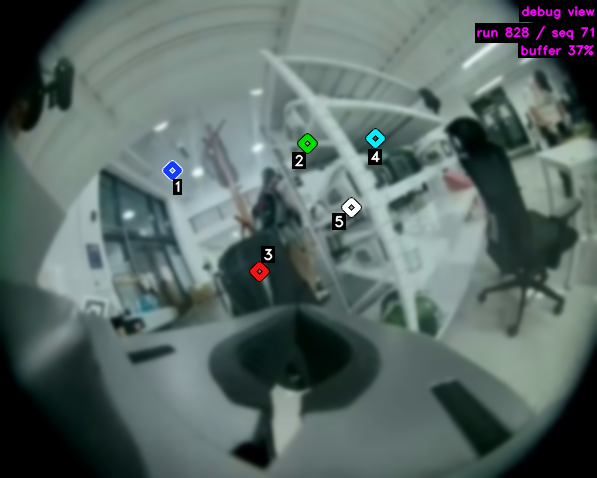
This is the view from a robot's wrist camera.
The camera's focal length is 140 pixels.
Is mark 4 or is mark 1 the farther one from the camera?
Mark 1
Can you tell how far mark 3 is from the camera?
Approximately 0.50 meters
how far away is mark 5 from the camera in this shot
Approximately 0.58 meters
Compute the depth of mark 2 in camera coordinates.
Approximately 0.56 meters
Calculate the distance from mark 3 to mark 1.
Approximately 5.92 meters
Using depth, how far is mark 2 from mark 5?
Approximately 0.35 meters
